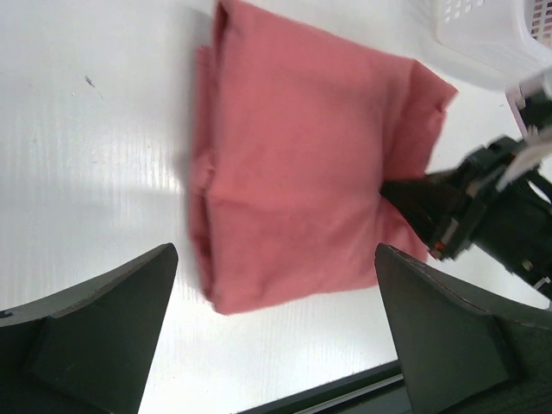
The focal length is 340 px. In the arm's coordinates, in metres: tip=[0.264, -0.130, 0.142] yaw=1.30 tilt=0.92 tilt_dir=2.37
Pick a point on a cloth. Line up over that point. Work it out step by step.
Cloth: at (313, 116)
Going straight down, the gripper lands at: (178, 218)
Offset right in the image ~ 0.105 m
Offset up in the image ~ 0.080 m
Image right, in the arm's axes = (cos(yaw), sin(yaw)) = (cos(1.30), sin(1.30)) = (0.267, 0.964)
Image up, in the arm's axes = (-sin(yaw), cos(yaw)) = (-0.964, 0.267)
Move = offset right * image right + offset up * image up = 0.105 * (0.267, 0.964) + 0.080 * (-0.964, 0.267) = (-0.049, 0.123) m
Target = tip + move = (0.264, -0.130) + (-0.049, 0.123) = (0.215, -0.007) m
Distance to move = sqrt((-0.049)**2 + 0.123**2) = 0.132 m
Lined up already (within 0.02 m)? 0.132 >= 0.02, so no
